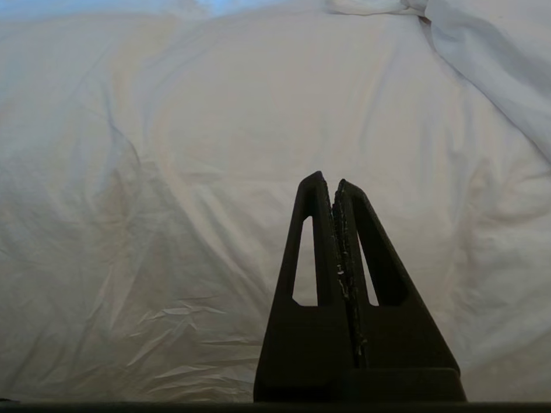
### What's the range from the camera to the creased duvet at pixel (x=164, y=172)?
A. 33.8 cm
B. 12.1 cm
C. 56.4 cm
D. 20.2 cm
A.

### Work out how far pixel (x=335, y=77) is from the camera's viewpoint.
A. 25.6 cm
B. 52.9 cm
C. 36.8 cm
C.

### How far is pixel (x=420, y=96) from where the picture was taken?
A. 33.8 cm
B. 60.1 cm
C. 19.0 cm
A.

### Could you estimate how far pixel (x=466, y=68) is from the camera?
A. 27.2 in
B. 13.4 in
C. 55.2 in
B.

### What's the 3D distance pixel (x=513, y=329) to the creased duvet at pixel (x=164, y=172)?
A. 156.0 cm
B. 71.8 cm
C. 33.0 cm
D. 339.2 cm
C.

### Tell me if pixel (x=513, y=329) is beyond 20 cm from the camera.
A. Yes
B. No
A.

